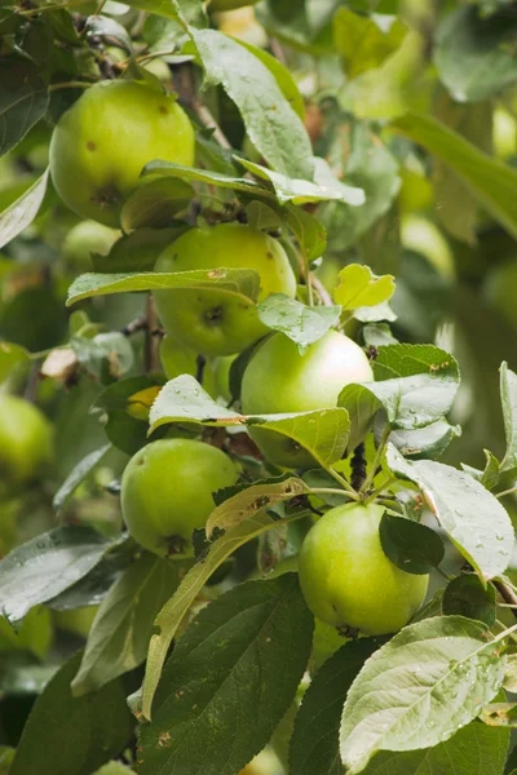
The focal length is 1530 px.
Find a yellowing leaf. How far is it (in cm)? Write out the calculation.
Pixel: (362, 287)
Endpoints: (335, 289), (394, 286)
Size in the image = √((394 − 335)² + (289 − 286)²) = 59 px
Real size ≈ 2.8 cm
Depth = focal length × real size / size in the image = 1530 × 2.8 / 59 = 72.6 cm
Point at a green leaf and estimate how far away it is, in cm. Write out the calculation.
Pixel: (190, 594)
Endpoints: (144, 716), (263, 512)
Size in the image = √((263 − 144)² + (716 − 512)²) = 236 px
Real size ≈ 10.1 cm
Depth = focal length × real size / size in the image = 1530 × 10.1 / 236 = 65.5 cm
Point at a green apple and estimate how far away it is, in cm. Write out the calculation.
Pixel: (115, 145)
Endpoints: (60, 195), (171, 96)
Size in the image = √((171 − 60)² + (195 − 96)²) = 149 px
Real size ≈ 7.2 cm
Depth = focal length × real size / size in the image = 1530 × 7.2 / 149 = 73.9 cm
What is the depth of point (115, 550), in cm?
82.6
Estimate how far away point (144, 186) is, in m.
0.732
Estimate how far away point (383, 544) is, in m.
0.649
